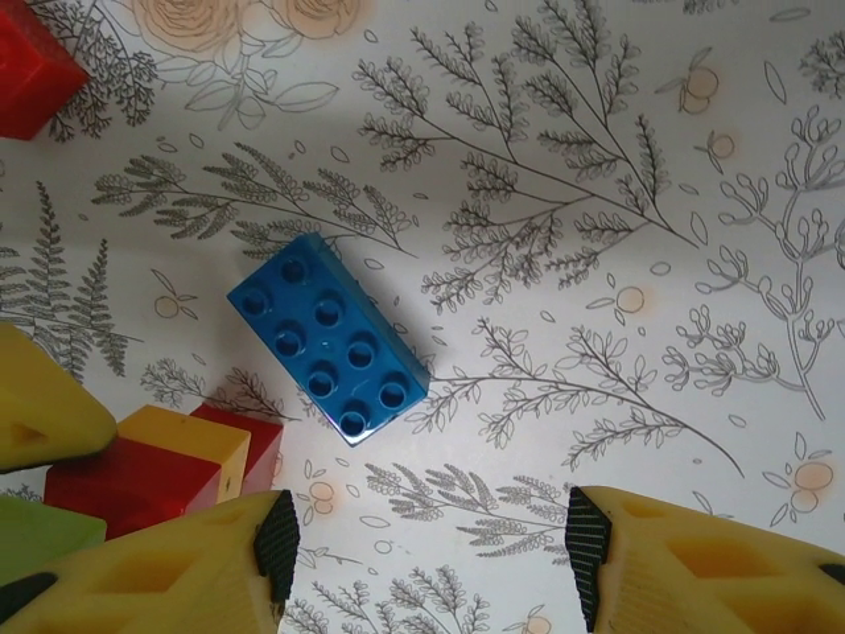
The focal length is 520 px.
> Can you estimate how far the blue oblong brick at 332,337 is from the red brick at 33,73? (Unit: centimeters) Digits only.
11.5
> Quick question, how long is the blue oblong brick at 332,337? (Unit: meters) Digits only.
0.062
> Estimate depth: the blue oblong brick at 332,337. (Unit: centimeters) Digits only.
16.0
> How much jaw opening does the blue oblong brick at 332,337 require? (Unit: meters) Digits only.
0.034
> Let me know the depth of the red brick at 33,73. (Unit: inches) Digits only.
5.8
